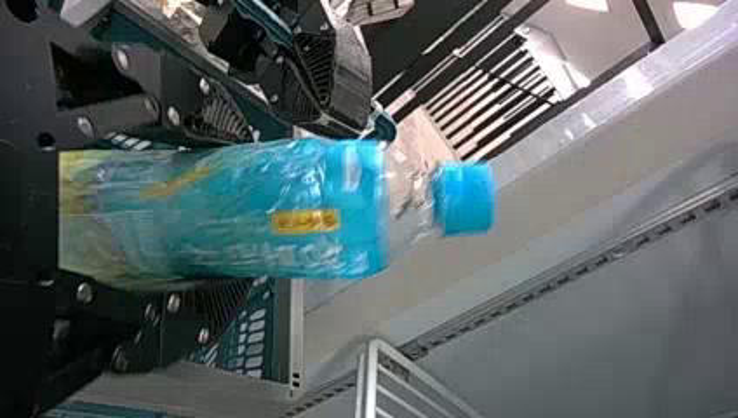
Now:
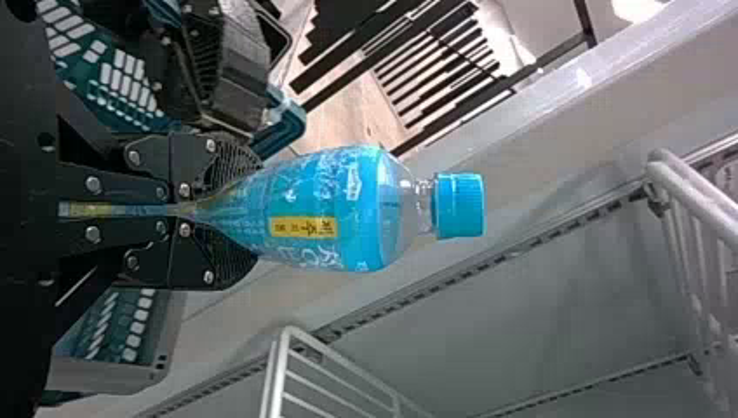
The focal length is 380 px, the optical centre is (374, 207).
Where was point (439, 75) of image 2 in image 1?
[491, 107]
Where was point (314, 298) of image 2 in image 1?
[400, 310]
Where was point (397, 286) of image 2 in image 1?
[487, 296]
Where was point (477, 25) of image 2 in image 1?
[528, 54]
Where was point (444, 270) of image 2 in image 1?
[539, 276]
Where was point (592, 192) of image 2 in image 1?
[707, 180]
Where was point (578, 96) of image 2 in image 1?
[683, 73]
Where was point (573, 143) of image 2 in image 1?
[680, 126]
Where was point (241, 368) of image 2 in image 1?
[325, 388]
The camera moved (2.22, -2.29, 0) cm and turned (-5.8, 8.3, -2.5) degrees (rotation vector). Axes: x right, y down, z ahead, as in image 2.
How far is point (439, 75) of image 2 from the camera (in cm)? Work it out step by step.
Match in image 1: (491, 107)
Lens distortion: small
Without the rotation = (491, 107) rotated by (5.8, -8.3, 2.5) degrees = (441, 73)
Shift in x = 441 − 439 = 2 px, too small to triangulate
Depth ≈ 325.9 cm
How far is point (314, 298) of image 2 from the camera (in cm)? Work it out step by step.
Match in image 1: (400, 310)
Lens distortion: small
Without the rotation = (400, 310) rotated by (5.8, -8.3, 2.5) degrees = (341, 270)
Shift in y = 270 − 298 = -28 px
Pixels from centre = 270 − 207 = 63 px
Depth = (focal length × move down − pixels from centre × move ahead) / shift = (380 × (-2.29) − 63 × 0) / (-28) = (-870.2 − 0) / (-28) = -870.2 / (-28) = 31.1 cm
